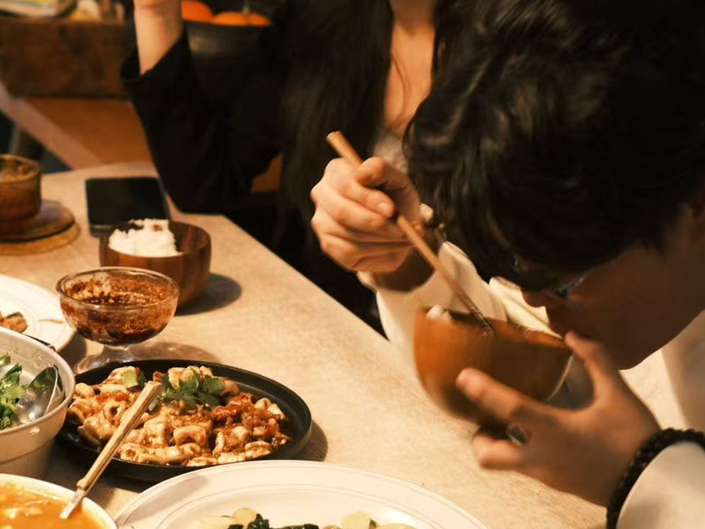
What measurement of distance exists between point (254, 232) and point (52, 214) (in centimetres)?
78

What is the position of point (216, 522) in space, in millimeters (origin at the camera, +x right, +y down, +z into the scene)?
(-134, 253, 1331)

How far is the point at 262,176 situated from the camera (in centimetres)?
298

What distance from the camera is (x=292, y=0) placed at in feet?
8.37

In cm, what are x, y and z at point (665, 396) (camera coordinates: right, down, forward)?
(39, 16, 169)

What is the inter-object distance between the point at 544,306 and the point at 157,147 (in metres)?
1.16

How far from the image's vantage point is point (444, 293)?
5.92ft

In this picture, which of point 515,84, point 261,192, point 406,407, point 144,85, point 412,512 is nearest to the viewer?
point 515,84

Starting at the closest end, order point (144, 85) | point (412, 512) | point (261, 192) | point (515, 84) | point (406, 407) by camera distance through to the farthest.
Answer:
point (515, 84) → point (412, 512) → point (406, 407) → point (144, 85) → point (261, 192)

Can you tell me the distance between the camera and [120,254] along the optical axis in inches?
73.7

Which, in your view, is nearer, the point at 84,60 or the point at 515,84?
the point at 515,84

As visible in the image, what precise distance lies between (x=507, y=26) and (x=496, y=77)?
5 cm

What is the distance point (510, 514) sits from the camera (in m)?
1.48

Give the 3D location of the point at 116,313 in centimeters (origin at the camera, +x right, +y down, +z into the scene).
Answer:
(-29, 6, 163)

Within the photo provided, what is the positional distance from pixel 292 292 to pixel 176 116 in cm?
50

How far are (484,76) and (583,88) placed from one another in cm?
11

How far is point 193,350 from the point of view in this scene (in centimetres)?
179

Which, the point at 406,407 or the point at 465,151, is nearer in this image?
the point at 465,151

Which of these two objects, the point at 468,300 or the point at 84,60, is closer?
the point at 468,300

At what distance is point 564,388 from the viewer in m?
1.63

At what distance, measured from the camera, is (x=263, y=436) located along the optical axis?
60.4 inches

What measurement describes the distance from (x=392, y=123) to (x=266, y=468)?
1.05 m

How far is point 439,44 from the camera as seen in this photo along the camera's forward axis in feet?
7.54
